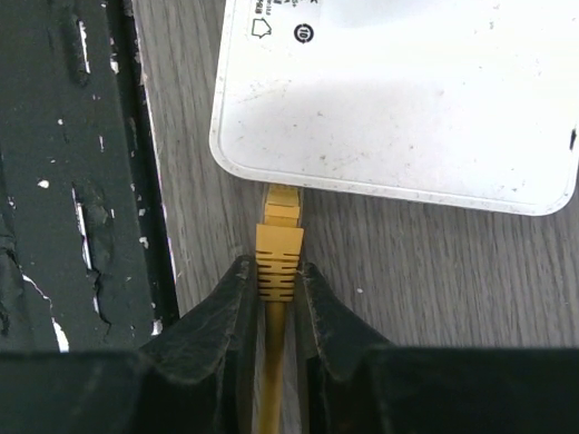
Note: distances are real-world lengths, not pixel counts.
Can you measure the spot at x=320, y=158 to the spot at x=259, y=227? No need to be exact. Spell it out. Twenty-five millimetres
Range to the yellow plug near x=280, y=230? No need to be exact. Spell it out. One hundred thirty-four millimetres
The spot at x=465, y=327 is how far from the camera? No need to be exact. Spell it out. One hundred fifty-nine millimetres
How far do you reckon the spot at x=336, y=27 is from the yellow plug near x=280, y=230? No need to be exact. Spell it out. Fifty-seven millimetres
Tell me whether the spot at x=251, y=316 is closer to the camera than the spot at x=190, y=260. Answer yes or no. Yes
